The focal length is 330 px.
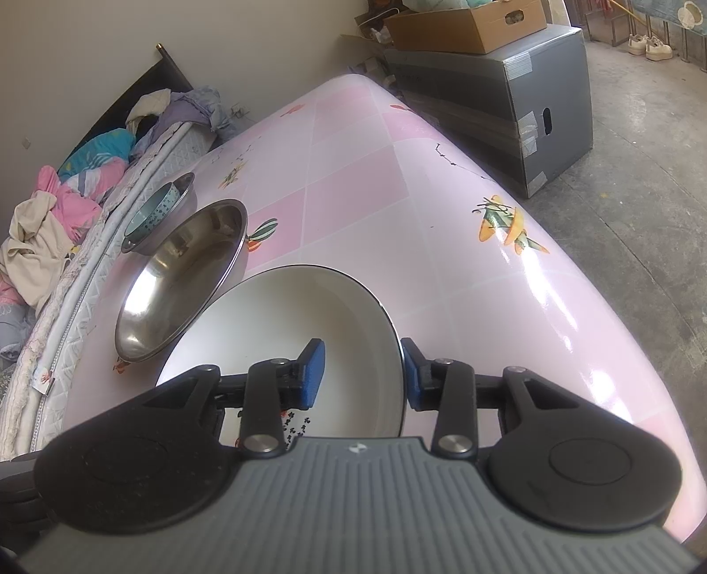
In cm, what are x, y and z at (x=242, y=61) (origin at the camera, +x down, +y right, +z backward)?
(-123.8, -68.2, -159.3)

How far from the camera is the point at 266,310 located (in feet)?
0.645

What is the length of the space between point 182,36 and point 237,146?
1.584 meters

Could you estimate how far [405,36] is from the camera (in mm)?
782

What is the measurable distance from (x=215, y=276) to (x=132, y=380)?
0.150 metres

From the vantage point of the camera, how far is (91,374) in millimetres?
330

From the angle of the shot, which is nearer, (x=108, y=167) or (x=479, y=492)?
(x=479, y=492)

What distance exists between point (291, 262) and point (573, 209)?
79.4 centimetres

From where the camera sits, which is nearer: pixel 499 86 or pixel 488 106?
pixel 499 86

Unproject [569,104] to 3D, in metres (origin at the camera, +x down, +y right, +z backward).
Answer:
(-0.450, 0.576, -0.680)

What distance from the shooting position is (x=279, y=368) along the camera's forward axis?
95 mm

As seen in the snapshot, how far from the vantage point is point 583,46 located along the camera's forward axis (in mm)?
581

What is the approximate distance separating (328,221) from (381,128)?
0.500 feet

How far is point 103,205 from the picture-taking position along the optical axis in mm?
1108

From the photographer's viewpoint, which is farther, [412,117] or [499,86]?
[499,86]

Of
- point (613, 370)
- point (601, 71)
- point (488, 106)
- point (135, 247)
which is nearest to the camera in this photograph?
point (613, 370)

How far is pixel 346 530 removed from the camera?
0.036 metres

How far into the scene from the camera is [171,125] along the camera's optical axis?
136.8 centimetres

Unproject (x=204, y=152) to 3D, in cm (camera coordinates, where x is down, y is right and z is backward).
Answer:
(-62.4, -81.7, -155.1)

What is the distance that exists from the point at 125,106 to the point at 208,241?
2030 millimetres

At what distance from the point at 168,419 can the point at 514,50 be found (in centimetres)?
83.5

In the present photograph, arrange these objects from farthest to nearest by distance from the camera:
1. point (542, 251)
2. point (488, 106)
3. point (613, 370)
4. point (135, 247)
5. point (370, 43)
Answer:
1. point (370, 43)
2. point (488, 106)
3. point (135, 247)
4. point (542, 251)
5. point (613, 370)

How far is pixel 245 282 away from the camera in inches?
7.96
